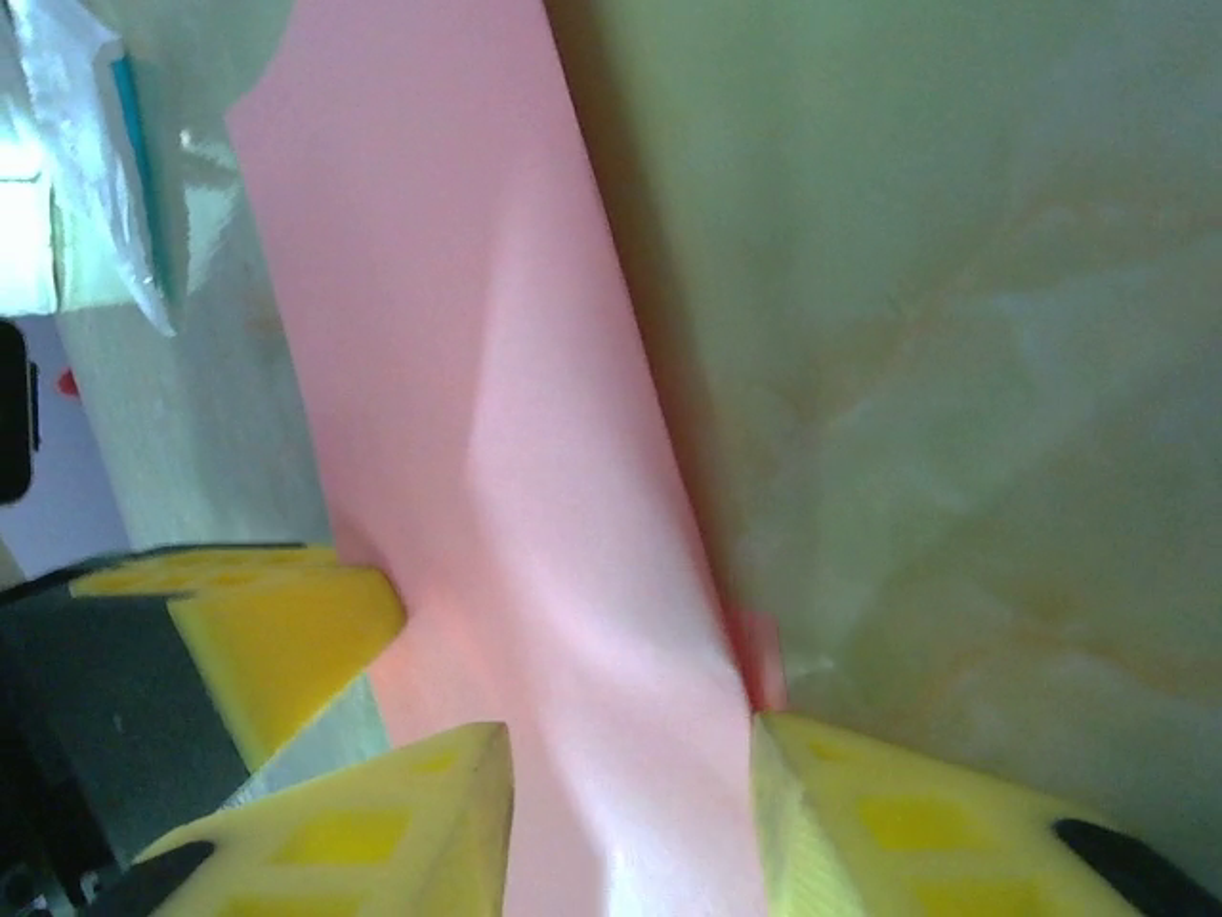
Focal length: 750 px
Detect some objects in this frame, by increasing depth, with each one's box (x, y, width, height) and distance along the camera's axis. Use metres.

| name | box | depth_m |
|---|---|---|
| black plastic object | [0, 321, 38, 183] | 0.170 |
| clear plastic bag | [10, 0, 164, 334] | 0.250 |

